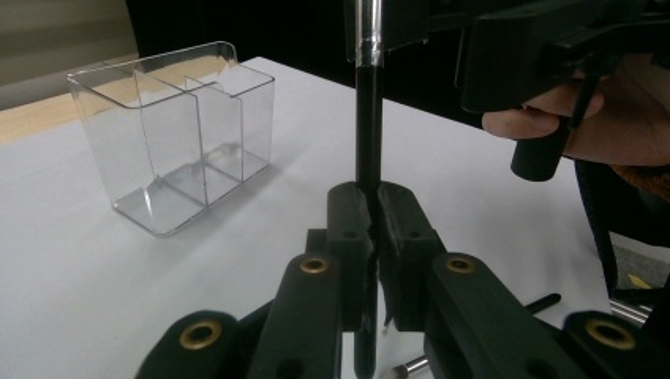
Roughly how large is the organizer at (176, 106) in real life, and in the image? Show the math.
Physical span ≈ 13.2 cm
Opposite edges: (97, 161), (272, 108)
Span in the image = √((272 − 97)² + (161 − 108)²) = 183 px
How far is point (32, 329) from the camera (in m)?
0.181
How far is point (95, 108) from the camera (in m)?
0.196
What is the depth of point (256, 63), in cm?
54.2
